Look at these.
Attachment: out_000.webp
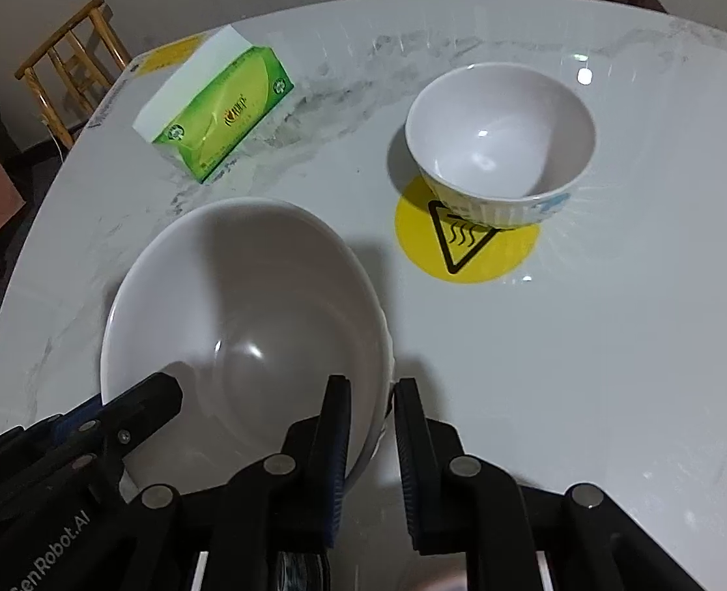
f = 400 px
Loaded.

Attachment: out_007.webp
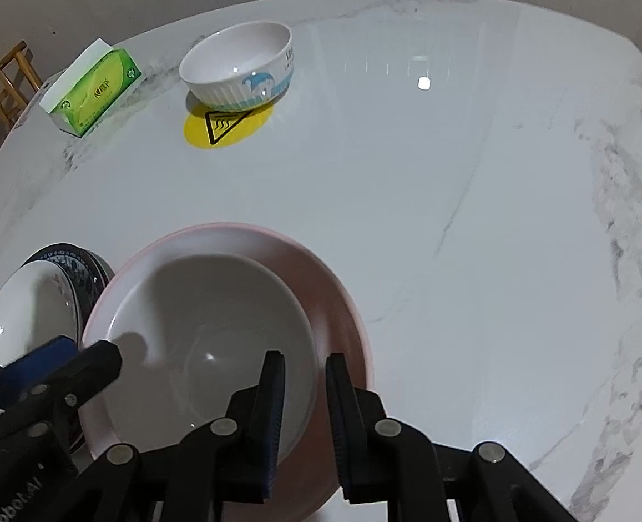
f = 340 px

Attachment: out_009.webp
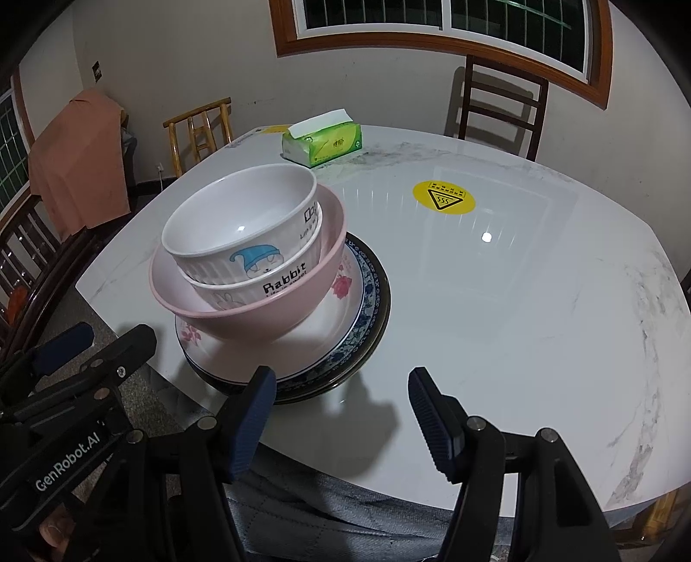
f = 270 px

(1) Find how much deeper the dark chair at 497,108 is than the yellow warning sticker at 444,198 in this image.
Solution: about 40.9 centimeters
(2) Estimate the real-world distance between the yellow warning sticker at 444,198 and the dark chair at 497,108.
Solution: about 93.2 centimeters
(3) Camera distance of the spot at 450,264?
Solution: about 27.4 centimeters
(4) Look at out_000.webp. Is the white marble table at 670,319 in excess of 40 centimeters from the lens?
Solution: no
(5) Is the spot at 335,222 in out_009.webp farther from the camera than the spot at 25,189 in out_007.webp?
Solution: no
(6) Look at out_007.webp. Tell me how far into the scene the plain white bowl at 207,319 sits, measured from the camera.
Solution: about 17.6 centimeters
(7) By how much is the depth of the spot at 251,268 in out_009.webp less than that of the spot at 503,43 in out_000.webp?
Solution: 17.0 centimeters
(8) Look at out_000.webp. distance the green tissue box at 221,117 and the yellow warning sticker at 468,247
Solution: about 23.7 centimeters
